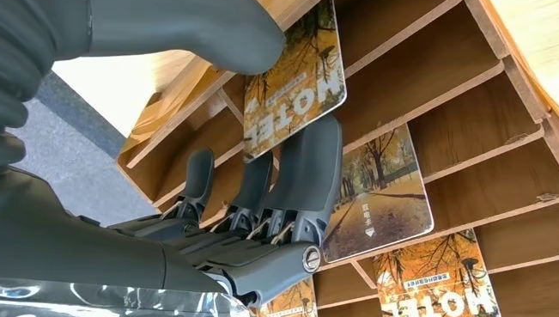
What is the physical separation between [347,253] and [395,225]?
0.086ft

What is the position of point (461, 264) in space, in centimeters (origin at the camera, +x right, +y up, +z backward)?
(8.0, -4.6, -16.5)

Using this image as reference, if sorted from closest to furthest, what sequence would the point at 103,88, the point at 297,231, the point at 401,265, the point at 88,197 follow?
1. the point at 297,231
2. the point at 401,265
3. the point at 103,88
4. the point at 88,197

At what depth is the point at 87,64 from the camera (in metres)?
0.27

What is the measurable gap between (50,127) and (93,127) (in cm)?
20.3

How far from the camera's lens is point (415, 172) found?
15.4cm

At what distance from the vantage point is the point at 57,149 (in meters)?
1.69

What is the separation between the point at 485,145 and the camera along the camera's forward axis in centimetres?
13.8

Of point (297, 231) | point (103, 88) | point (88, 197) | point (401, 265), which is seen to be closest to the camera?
point (297, 231)

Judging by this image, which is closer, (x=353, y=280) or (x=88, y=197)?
(x=353, y=280)

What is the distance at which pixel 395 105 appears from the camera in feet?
0.49

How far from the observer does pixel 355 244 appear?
6.52 inches

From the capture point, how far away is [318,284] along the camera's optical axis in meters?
0.23

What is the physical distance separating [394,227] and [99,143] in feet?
5.43

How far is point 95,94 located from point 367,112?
8.63 inches

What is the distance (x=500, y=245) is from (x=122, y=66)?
24.8 centimetres

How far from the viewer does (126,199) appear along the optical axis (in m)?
1.89

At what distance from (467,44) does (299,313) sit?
17.0 centimetres

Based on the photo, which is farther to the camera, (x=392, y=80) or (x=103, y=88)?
(x=103, y=88)

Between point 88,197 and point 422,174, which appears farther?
point 88,197

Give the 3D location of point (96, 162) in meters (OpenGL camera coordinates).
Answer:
(-0.807, -0.019, -1.711)

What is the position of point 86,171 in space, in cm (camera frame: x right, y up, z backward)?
(-88.4, -6.0, -177.5)

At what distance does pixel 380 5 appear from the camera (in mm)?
155
